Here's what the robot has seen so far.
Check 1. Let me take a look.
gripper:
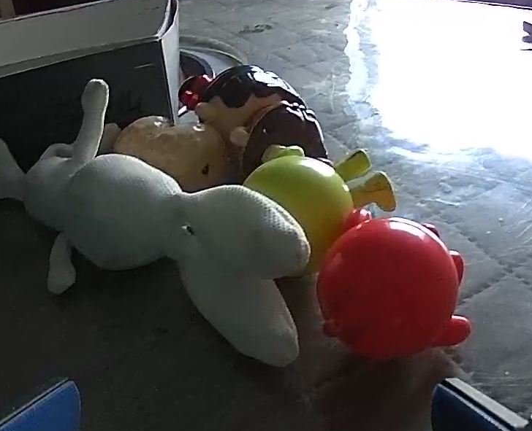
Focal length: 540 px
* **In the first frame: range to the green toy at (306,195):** 0.210 metres
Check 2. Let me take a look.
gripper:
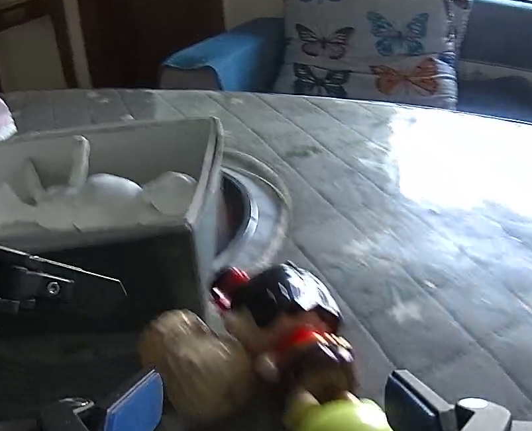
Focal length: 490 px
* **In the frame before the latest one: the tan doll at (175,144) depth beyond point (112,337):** 0.048 metres
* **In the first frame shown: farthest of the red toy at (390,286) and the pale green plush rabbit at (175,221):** the pale green plush rabbit
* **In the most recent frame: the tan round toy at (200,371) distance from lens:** 0.218 metres
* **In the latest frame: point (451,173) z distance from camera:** 0.453 metres
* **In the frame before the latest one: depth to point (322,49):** 0.477 metres
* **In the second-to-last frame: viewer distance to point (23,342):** 0.212 metres
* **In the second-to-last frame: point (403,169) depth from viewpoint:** 0.301 metres
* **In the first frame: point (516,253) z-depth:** 0.235 metres
